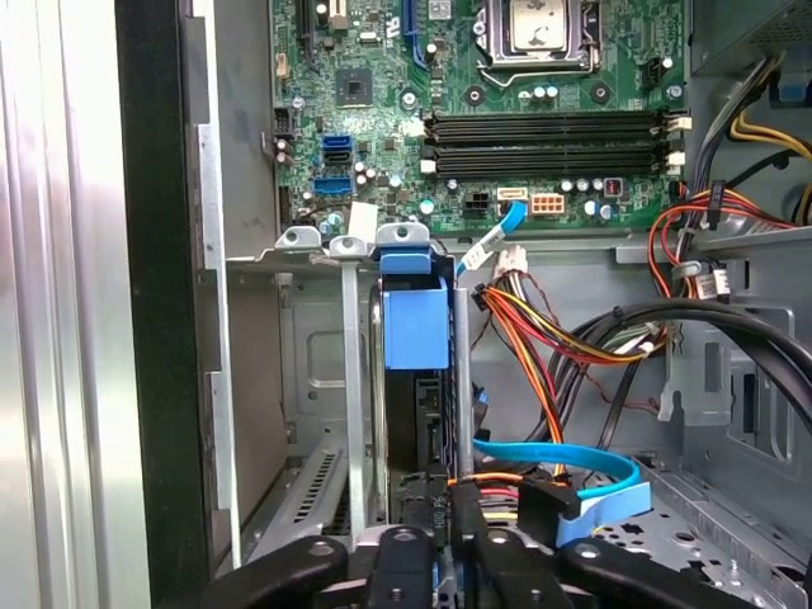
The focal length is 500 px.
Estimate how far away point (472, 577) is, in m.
0.11
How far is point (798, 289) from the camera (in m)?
0.22
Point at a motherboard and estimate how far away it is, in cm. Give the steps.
Pixel: (433, 111)
Edges: (274, 119), (689, 119)
Size in the image = 689 - 274 = 415 px
True size ≈ 24.1 cm
Depth = focal length × true size / size in the image = 500 × 24.1 / 415 = 29.0 cm
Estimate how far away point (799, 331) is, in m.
0.22
